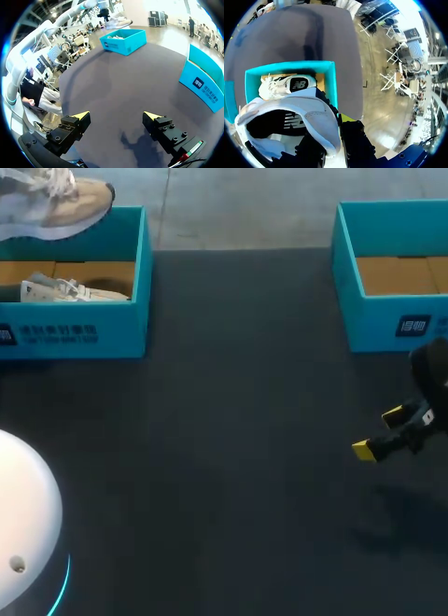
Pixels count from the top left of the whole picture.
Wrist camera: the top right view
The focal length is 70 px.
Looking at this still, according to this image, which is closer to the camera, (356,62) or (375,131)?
(356,62)

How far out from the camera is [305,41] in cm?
32.6

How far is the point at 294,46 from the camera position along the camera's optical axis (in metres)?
0.31

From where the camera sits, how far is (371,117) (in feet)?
5.08

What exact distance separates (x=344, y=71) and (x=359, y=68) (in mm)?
112

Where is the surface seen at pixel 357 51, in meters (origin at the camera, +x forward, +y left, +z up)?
(0.437, -0.145, 0.224)

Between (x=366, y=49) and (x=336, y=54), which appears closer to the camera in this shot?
(x=336, y=54)

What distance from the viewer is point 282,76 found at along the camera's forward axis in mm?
281

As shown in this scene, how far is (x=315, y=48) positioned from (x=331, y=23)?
24.7 centimetres

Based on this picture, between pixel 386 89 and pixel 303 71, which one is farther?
pixel 386 89

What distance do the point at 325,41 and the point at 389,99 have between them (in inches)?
93.25

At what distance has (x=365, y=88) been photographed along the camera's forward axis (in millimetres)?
1447

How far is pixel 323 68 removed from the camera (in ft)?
0.90

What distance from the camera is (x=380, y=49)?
1.67 m

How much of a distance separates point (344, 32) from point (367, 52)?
130.9cm

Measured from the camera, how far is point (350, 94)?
0.42m

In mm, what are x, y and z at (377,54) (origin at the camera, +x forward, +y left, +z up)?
(1603, -1108, 825)
